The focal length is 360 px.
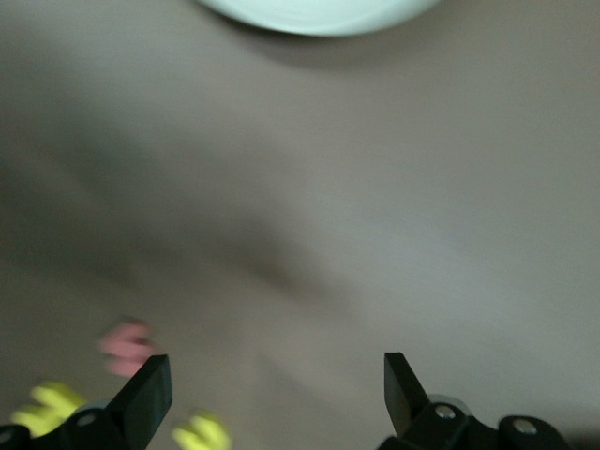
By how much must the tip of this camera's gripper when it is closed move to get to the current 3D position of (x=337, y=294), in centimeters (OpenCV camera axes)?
(3.3, -1.6, 6.7)

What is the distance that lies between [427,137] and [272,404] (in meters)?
0.198

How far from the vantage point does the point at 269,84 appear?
219 millimetres

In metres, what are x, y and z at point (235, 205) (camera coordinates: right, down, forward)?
(-0.041, -0.013, 0.224)

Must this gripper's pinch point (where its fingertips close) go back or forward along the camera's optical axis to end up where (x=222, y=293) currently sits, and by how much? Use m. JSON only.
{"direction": "forward", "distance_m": 0.065}

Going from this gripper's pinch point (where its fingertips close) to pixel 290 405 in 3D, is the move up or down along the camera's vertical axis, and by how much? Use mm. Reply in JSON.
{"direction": "down", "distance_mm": 57}

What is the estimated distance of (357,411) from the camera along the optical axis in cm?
23.8

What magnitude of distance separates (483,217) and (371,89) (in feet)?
0.355

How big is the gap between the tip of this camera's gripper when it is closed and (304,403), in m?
0.092

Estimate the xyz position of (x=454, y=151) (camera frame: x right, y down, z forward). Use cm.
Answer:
(9.6, -4.7, 22.7)

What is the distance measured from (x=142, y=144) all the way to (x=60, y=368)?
152 mm

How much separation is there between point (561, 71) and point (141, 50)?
0.260 meters

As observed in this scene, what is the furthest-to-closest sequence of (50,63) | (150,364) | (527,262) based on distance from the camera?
1. (527,262)
2. (50,63)
3. (150,364)

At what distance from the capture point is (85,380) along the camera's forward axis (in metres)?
0.230

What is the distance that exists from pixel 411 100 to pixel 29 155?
0.235 m

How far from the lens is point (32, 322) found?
8.89 inches

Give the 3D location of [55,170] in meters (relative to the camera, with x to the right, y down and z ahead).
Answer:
(-0.150, -0.034, 0.219)

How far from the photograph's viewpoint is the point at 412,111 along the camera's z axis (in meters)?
0.224

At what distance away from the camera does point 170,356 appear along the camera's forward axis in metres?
0.231

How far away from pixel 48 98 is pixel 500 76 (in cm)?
27.7

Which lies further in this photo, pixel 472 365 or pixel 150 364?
pixel 472 365

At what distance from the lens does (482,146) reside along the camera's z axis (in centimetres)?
22.8

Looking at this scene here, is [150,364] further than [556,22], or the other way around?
[556,22]

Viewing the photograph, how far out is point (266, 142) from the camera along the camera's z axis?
8.73 inches

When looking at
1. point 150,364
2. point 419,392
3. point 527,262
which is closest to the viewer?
point 419,392

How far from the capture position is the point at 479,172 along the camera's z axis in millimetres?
229
